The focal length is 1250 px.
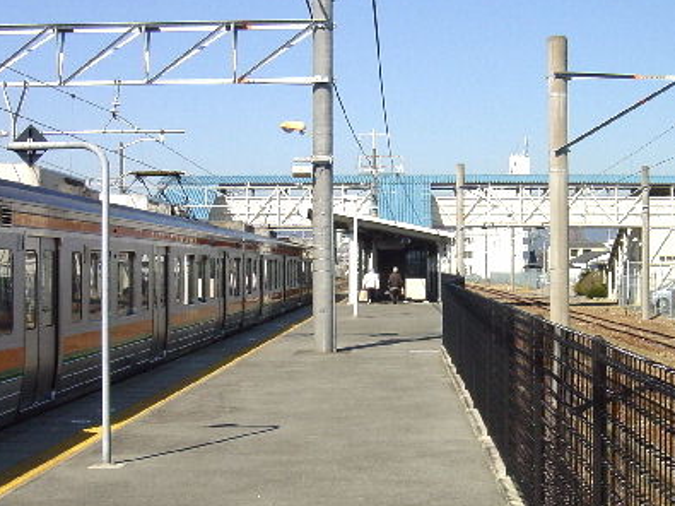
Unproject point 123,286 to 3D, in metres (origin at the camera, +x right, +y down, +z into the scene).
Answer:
(-3.07, 0.48, 18.21)

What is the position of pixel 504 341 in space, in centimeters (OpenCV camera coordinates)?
(131, 69, 975)

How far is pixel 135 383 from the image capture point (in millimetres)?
18248

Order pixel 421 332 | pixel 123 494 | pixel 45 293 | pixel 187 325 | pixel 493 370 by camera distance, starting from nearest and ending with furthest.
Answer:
pixel 123 494 → pixel 493 370 → pixel 45 293 → pixel 187 325 → pixel 421 332

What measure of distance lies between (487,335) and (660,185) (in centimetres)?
5673

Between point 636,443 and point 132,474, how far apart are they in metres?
5.80

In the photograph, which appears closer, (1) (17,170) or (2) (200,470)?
(2) (200,470)

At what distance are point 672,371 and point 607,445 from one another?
1.16 meters

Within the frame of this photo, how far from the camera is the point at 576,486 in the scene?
625 cm

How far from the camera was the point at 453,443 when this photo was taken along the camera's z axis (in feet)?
37.2

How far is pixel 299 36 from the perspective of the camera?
20.7 m

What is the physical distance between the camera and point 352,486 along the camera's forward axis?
365 inches

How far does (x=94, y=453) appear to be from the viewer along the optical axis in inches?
428

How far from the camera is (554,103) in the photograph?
13692 mm

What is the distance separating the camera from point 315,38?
20977 mm

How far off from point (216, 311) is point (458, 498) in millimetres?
17915

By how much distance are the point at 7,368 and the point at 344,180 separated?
53932 millimetres

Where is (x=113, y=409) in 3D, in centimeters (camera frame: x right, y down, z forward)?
(-259, 181, 1465)

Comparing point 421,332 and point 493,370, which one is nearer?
point 493,370

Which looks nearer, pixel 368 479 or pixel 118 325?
pixel 368 479

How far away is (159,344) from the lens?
2072 centimetres

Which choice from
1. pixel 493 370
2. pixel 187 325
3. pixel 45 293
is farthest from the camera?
pixel 187 325

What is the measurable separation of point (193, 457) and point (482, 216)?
4910cm
